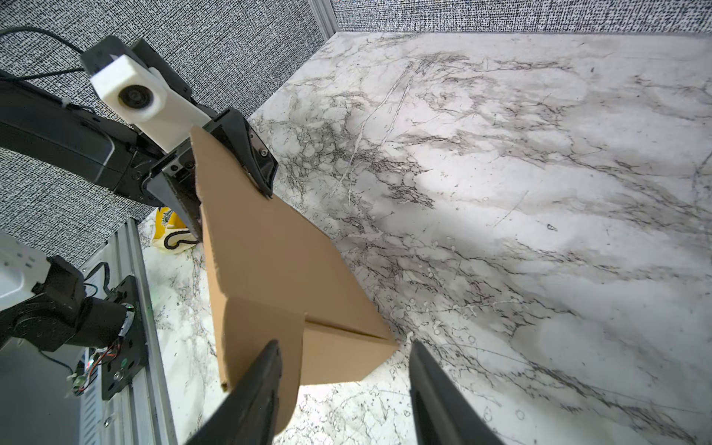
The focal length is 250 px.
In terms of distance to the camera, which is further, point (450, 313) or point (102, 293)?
point (102, 293)

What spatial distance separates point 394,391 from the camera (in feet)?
0.733

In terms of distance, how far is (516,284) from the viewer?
0.227 m

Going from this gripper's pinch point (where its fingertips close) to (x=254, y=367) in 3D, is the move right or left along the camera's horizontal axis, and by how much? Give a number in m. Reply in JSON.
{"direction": "left", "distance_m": 0.028}

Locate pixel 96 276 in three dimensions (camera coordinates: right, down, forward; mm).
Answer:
(-522, 126, 522)

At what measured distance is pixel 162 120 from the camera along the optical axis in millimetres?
213

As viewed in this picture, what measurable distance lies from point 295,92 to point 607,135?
564 millimetres

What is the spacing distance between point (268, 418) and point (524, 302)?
229 mm

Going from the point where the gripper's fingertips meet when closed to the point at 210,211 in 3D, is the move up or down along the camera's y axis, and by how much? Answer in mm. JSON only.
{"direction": "up", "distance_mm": 51}

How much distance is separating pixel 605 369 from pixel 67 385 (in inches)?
26.92

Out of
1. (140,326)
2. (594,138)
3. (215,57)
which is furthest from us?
(215,57)

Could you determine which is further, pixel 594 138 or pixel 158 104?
pixel 594 138

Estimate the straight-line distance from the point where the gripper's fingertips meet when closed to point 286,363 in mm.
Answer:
25

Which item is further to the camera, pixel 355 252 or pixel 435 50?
pixel 435 50

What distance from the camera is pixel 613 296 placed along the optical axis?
0.648 feet

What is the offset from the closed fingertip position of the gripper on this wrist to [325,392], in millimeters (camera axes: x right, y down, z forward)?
(-19, 115, 151)

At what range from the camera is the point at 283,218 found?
0.212 meters

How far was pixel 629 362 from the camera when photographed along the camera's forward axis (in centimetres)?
17.7

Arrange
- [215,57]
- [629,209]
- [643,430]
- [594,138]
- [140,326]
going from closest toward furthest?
1. [643,430]
2. [629,209]
3. [594,138]
4. [140,326]
5. [215,57]

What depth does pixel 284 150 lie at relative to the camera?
49.9cm

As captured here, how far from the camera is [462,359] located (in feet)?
0.707

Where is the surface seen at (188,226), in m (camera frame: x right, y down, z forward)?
(-0.127, 0.011, 0.202)

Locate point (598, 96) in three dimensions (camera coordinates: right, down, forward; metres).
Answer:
(0.293, -0.125, 0.288)

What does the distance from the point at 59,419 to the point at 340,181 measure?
529mm

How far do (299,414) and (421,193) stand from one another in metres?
0.263

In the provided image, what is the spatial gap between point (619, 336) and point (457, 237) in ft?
0.439

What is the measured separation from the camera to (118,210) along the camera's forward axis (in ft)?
2.007
